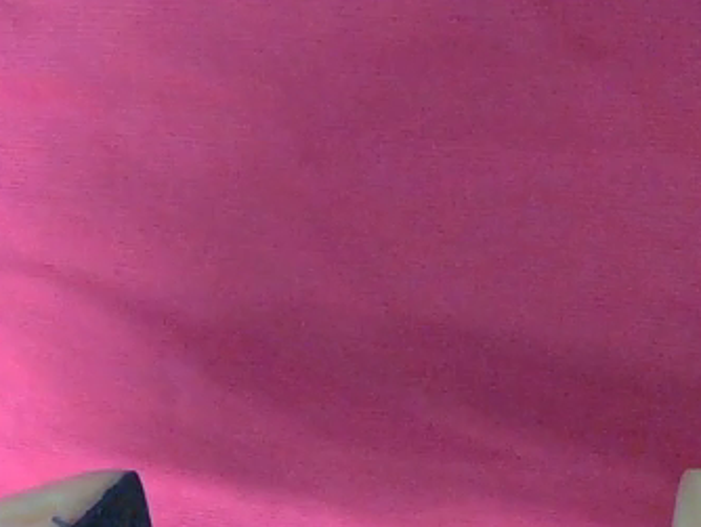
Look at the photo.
[INFO] 3D distance between the spot at <229, 179> and the spot at <483, 381> (inches): 1.5
[INFO] the spot at <229, 334> depth from viewpoint (inches): 4.1
[INFO] the spot at <483, 381> range from camera (inches): 3.8
[INFO] camera range to the spot at <118, 324> (inches): 4.2
